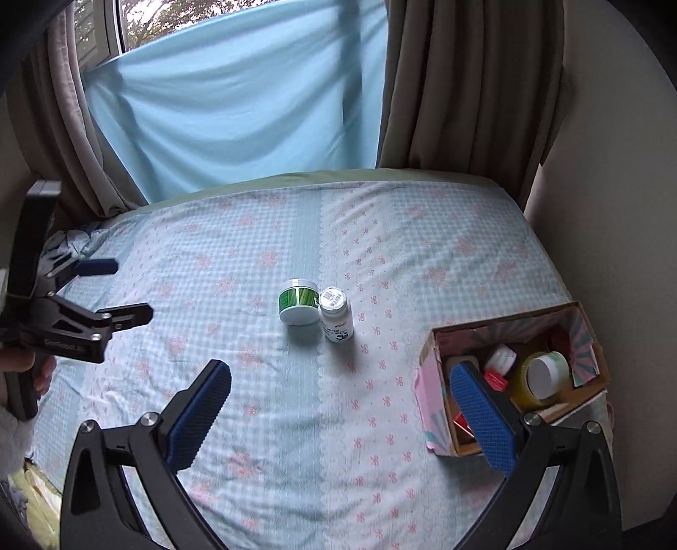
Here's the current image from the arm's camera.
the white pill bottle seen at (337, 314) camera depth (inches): 14.2
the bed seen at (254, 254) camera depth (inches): 21.9
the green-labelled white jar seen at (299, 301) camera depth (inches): 16.1
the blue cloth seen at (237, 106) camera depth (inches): 28.2
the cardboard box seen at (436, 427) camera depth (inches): 11.6
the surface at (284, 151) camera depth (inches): 35.1
